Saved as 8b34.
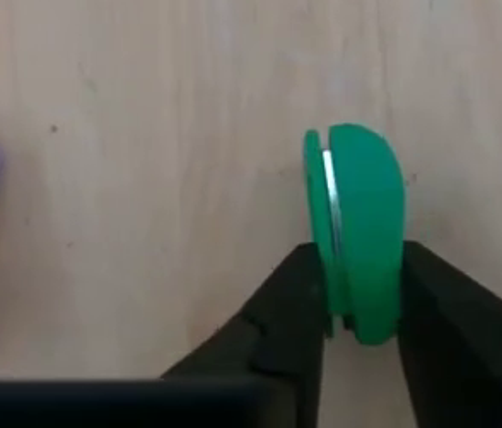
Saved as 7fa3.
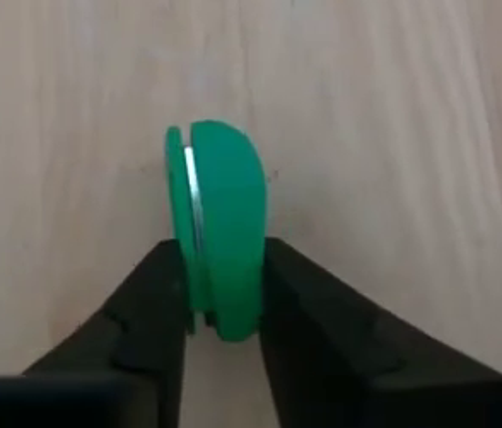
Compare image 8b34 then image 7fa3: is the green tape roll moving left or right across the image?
left
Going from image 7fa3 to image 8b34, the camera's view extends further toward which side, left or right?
left
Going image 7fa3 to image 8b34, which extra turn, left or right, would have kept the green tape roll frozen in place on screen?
right
